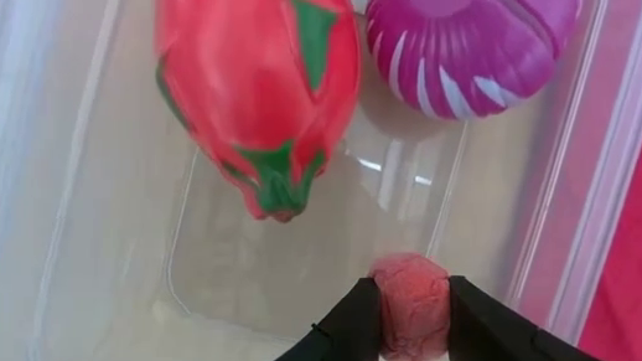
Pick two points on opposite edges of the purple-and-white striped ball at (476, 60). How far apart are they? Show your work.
Real span ≈ 4.4 cm
Edges: (376, 60), (557, 60)
Apparent span = 557 - 376 = 181 px
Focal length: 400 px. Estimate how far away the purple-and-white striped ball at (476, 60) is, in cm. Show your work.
Distance = focal length · real span / apparent span = 400 · 4.4 / 181 = 9.7 cm
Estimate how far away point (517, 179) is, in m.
0.14
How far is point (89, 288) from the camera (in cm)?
12.1
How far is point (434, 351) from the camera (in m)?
0.10
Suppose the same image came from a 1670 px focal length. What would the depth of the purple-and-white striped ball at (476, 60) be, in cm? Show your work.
Distance = focal length · real span / apparent span = 1670 · 4.4 / 181 = 40.6 cm
